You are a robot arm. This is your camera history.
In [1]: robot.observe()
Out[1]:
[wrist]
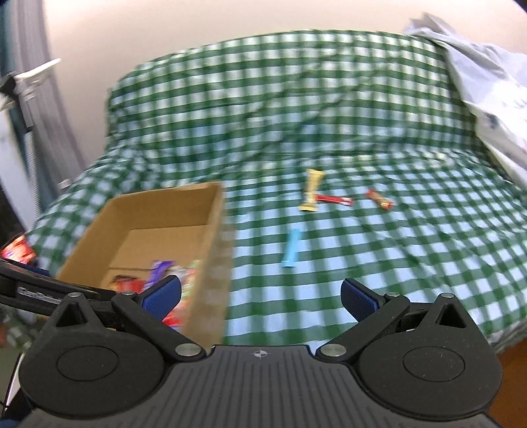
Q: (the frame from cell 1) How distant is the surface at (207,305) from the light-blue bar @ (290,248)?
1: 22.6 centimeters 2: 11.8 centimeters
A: 1
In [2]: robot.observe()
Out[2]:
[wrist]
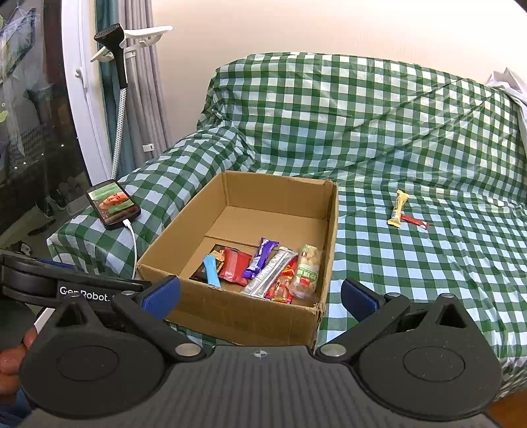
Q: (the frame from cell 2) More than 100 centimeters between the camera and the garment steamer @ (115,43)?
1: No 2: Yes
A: 1
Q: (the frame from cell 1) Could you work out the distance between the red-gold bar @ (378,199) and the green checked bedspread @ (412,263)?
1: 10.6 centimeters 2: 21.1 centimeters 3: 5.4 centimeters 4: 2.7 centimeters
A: 2
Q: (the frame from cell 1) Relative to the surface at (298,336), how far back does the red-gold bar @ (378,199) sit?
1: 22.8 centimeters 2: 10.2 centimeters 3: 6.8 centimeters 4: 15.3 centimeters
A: 1
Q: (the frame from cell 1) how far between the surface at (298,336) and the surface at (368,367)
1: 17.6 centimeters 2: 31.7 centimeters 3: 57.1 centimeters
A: 2
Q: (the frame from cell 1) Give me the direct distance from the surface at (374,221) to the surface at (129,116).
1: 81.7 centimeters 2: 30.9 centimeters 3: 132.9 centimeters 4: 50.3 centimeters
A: 1
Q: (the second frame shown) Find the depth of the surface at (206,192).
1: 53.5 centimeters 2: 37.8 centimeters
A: 1
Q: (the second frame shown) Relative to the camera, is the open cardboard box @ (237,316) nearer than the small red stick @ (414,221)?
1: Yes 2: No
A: 1
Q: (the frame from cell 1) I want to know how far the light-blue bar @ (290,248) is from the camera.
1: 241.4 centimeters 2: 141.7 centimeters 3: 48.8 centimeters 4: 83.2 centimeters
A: 3
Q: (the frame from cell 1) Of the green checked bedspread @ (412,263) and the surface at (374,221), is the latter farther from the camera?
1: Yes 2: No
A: 1
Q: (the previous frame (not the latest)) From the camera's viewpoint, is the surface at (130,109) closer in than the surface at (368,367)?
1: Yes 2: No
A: 2
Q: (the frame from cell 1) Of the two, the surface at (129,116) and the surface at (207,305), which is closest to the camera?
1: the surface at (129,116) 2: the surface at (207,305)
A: 2
